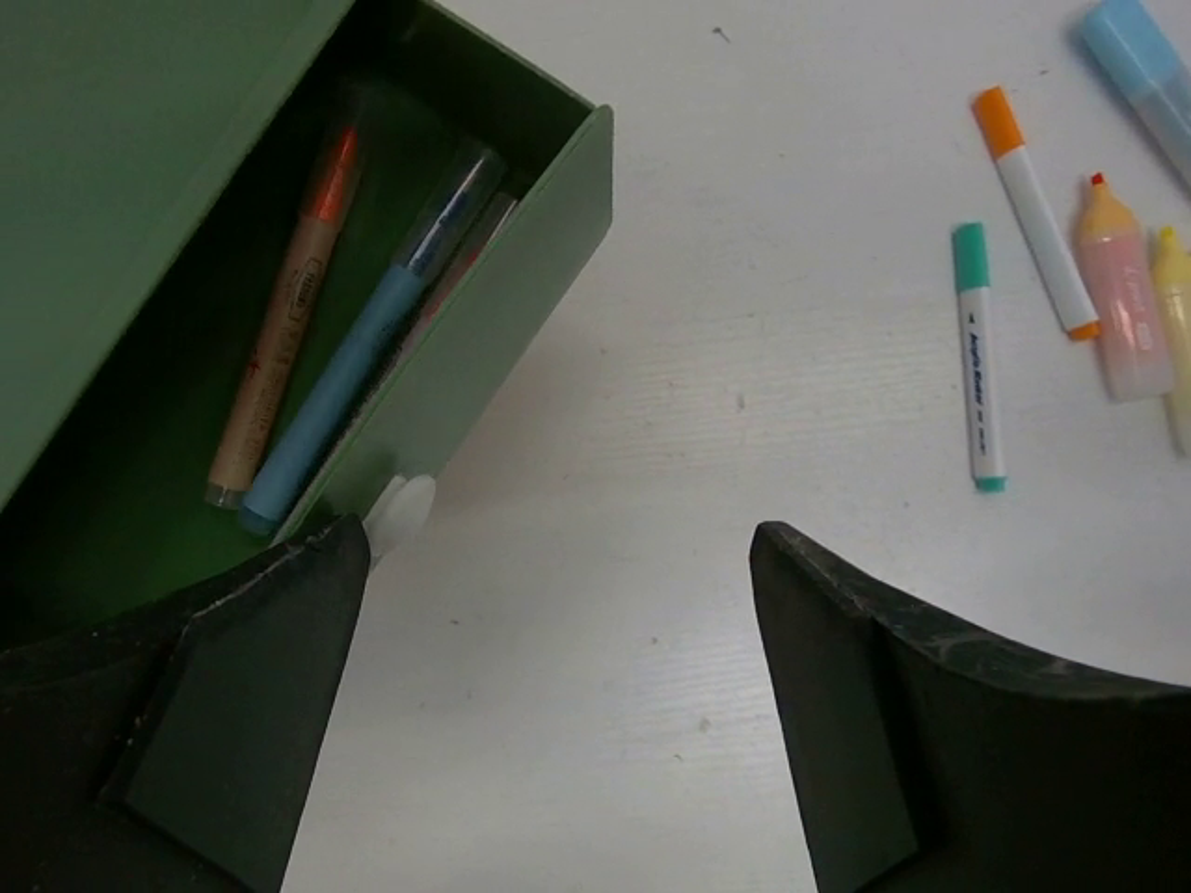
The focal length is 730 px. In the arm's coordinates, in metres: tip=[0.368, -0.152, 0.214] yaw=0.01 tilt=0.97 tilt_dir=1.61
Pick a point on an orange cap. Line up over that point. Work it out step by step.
Orange cap: pixel (335, 175)
Spot straight below the gripper: (591, 523)
Error right in the picture: about -0.062 m
Error up in the picture: about 0.095 m
Picture right, in the arm's axes = (cos(yaw), sin(yaw)) = (cos(0.01), sin(0.01)) = (1.000, 0.010)
Picture up, in the arm's axes = (-sin(yaw), cos(yaw)) = (-0.010, 1.000)
Move = error right * picture right + error up * picture up = -0.062 * (1.000, 0.010) + 0.095 * (-0.010, 1.000) = (-0.063, 0.094) m
New position = tip + move = (0.368, -0.152) + (-0.063, 0.094) = (0.305, -0.058) m
Distance to move = sqrt((-0.063)^2 + 0.094^2) = 0.113 m
Lined up before the move (within 0.02 m)? 0.113 >= 0.02, so no
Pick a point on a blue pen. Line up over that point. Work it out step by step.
Blue pen: pixel (363, 363)
Spot straight below the gripper: (591, 523)
Error right in the picture: about -0.055 m
Error up in the picture: about 0.045 m
Picture right, in the arm's axes = (cos(yaw), sin(yaw)) = (cos(0.01), sin(0.01)) = (1.000, 0.010)
Picture up, in the arm's axes = (-sin(yaw), cos(yaw)) = (-0.010, 1.000)
Move = error right * picture right + error up * picture up = -0.055 * (1.000, 0.010) + 0.045 * (-0.010, 1.000) = (-0.055, 0.044) m
New position = tip + move = (0.368, -0.152) + (-0.055, 0.044) = (0.313, -0.108) m
Distance to move = sqrt((-0.055)^2 + 0.044^2) = 0.070 m
Lined up before the move (within 0.02 m)? 0.070 >= 0.02, so no
